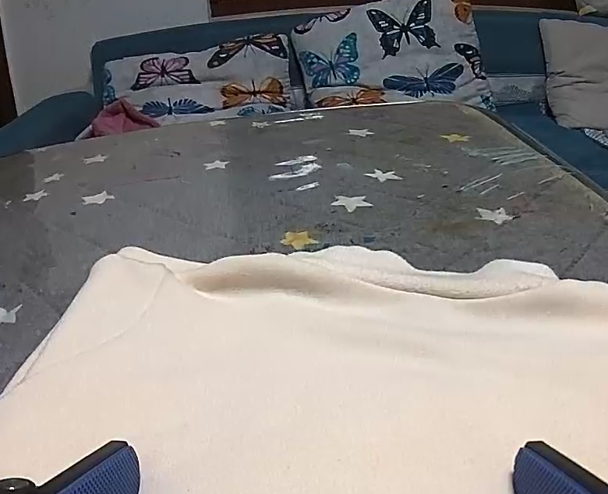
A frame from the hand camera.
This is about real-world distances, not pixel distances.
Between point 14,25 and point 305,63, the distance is 111.8cm.
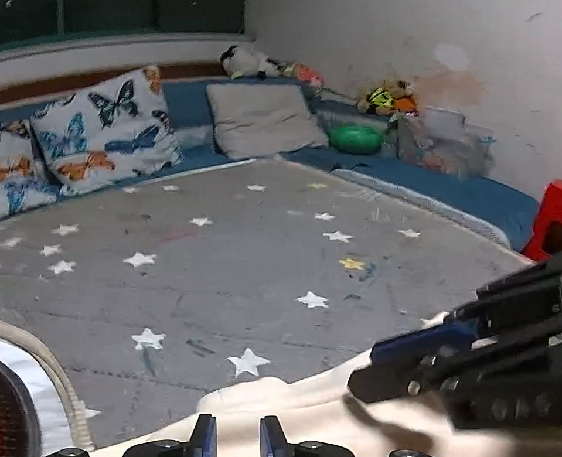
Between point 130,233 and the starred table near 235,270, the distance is 13.6cm.
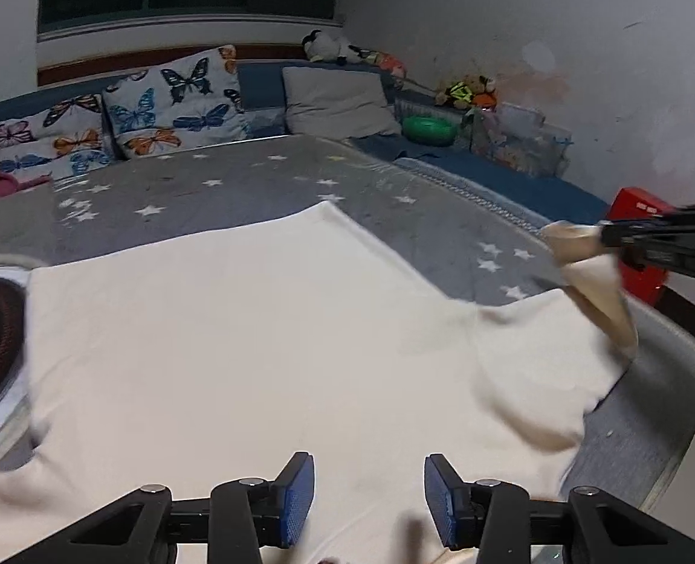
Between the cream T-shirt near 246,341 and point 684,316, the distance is 218.8cm.
